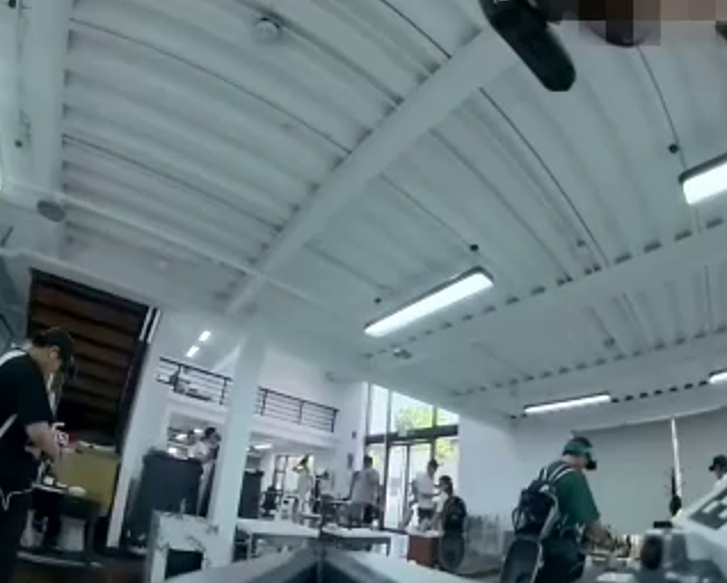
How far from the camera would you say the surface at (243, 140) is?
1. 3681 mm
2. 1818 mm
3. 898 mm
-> 2.
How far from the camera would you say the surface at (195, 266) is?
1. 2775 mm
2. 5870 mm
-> 1.
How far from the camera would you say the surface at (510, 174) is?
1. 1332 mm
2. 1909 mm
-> 2.
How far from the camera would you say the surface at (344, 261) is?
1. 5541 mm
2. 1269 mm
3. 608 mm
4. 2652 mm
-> 4.
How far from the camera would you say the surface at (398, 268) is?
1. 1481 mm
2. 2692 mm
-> 2.
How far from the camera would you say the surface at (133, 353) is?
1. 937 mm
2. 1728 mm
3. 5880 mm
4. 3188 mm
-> 4.
